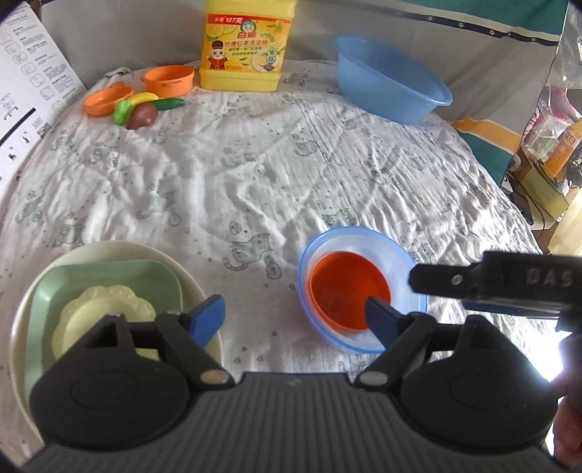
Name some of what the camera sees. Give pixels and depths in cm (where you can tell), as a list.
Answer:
- translucent blue-rimmed bowl [378,240]: 19.9 cm
- blue plastic basin [389,84]: 38.1 cm
- scalloped yellow dish [106,309]
- yellow detergent jug [244,47]: 36.8 cm
- round cream plate [175,262]: 19.1 cm
- pale green square plate [109,280]: 17.7 cm

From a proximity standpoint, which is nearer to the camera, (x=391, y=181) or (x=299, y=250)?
(x=299, y=250)

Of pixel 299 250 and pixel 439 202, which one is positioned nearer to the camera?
pixel 299 250

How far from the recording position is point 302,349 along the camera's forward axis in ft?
0.618

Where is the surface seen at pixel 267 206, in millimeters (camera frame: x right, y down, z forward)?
(-26, -27, 272)

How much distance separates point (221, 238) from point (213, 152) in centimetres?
12.9

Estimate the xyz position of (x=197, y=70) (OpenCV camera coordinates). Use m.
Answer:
(-0.196, -0.335, 0.458)

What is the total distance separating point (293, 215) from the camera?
0.889 ft

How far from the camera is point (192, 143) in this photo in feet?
1.022

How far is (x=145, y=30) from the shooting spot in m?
0.401

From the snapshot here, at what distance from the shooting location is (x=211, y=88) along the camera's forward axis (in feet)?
1.385

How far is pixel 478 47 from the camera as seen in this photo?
17.85 inches

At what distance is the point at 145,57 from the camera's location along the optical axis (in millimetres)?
451

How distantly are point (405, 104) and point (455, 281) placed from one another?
0.419 m

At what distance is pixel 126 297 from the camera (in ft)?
0.563

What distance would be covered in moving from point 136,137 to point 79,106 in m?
0.208

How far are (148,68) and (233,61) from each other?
227 mm

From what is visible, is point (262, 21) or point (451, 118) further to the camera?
point (451, 118)
